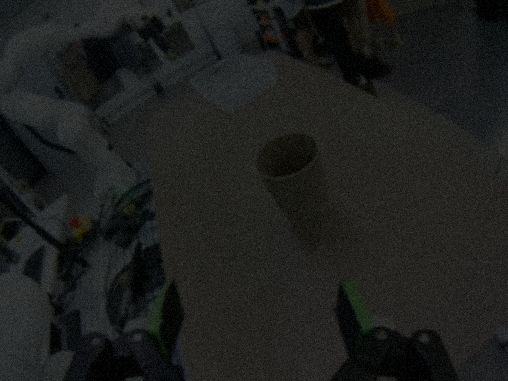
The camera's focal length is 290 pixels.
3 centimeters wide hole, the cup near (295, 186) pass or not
Nope.
